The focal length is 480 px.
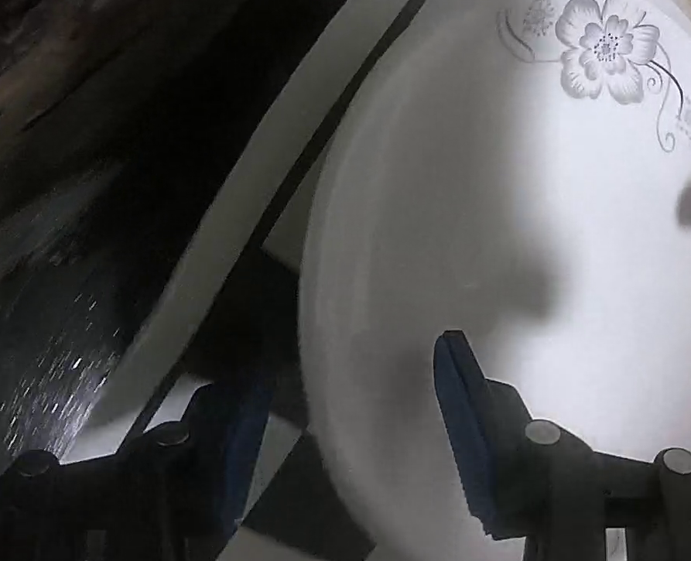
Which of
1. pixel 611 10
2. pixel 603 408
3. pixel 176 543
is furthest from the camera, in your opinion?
pixel 603 408

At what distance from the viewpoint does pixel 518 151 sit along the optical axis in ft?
0.444

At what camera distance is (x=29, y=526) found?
0.059m

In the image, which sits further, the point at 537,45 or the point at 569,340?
the point at 569,340

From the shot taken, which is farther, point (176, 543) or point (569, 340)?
point (569, 340)

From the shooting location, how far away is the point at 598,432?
14.8 centimetres

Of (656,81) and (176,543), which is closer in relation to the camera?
(176,543)

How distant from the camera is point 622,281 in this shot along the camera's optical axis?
0.150 meters

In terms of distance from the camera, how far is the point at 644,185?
145 millimetres

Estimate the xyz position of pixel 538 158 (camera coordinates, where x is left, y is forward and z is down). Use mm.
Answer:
(-62, 138, -38)

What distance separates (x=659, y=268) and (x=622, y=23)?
0.092 metres

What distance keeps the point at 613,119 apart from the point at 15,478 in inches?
7.67

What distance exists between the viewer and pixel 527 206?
0.138 m

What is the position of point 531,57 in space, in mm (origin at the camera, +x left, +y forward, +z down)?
(-59, 128, -69)

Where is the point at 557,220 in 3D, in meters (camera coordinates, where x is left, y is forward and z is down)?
(-0.069, 0.143, -0.018)

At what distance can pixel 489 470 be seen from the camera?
0.247ft

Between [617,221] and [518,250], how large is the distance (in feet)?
0.148

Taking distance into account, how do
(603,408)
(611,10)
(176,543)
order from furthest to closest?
(603,408), (611,10), (176,543)

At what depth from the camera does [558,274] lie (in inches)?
5.68

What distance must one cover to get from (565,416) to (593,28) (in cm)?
13.4

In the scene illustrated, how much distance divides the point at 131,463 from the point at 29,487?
0.022 metres

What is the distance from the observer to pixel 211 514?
7.3 cm
